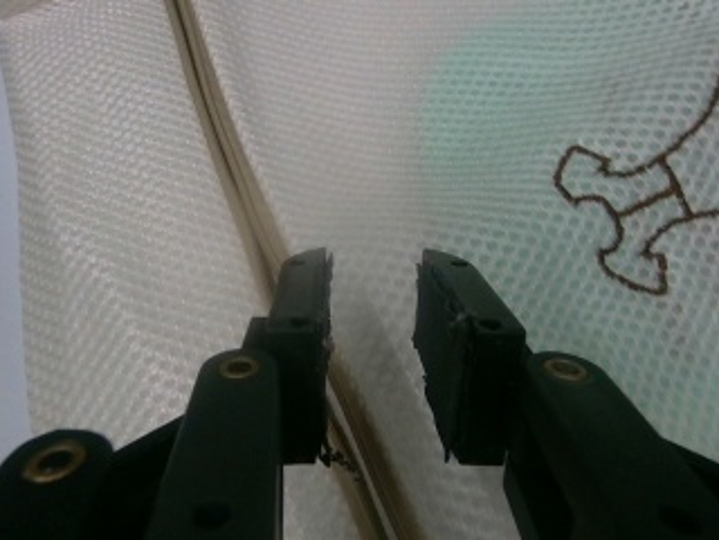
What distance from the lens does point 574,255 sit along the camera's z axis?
0.133m

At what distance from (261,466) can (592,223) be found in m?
0.114

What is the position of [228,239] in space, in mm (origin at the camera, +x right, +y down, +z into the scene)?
(-40, -9, 147)

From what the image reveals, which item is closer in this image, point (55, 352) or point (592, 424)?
point (592, 424)

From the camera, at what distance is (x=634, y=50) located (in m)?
0.158

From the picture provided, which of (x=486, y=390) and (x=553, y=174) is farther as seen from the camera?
(x=553, y=174)

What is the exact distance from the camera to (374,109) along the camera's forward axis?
16.9cm

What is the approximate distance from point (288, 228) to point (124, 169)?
6.1 cm

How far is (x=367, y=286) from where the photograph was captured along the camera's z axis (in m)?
0.135

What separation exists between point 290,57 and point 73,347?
4.91 inches

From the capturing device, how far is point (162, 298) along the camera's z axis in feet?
0.454

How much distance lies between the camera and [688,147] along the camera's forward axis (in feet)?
0.454

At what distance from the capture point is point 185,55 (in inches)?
6.99

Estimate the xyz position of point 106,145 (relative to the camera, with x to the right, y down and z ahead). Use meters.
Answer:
(-0.088, -0.043, 0.162)

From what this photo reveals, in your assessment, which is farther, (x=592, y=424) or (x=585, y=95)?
(x=585, y=95)

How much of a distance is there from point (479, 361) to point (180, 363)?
89mm

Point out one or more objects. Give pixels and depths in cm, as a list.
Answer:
- zipper strip [225,145]: 16.1 cm

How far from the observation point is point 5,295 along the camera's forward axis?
0.514 feet
